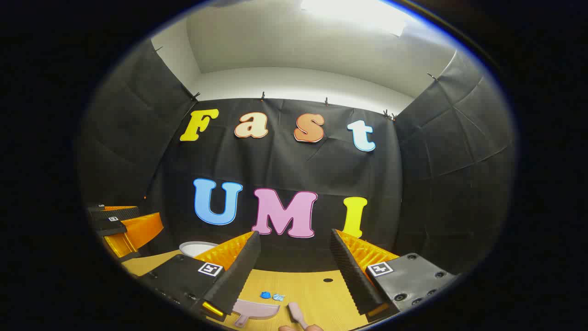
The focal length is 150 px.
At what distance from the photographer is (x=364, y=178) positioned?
2.694ft

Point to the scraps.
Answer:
(265, 295)

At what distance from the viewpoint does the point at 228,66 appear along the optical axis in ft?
5.62

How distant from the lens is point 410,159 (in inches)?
31.64

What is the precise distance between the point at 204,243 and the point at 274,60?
2636 millimetres

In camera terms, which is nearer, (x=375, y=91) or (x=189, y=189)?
(x=189, y=189)

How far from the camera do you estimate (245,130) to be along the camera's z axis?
2.823 feet

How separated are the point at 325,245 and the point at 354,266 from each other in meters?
0.73

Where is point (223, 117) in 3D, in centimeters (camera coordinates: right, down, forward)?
(-49.5, -40.9, 88.0)

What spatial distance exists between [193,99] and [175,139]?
0.41m

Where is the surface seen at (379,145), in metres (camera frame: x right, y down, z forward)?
(0.614, -0.194, 0.925)

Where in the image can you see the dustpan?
(255,310)

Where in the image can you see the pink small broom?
[297,315]

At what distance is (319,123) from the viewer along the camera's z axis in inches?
36.80

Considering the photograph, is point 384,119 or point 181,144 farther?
point 384,119

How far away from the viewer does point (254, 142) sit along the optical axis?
836mm

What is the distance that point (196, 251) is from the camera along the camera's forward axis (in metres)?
0.41

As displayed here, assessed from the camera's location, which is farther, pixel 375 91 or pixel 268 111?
pixel 375 91

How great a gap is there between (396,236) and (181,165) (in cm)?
147.6

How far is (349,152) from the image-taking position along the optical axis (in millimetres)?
874
